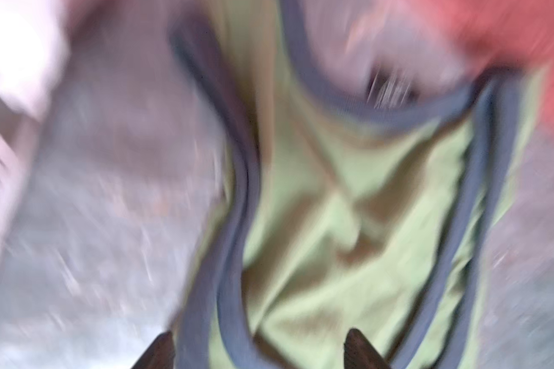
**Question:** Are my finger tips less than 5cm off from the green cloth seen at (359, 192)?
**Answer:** Nope

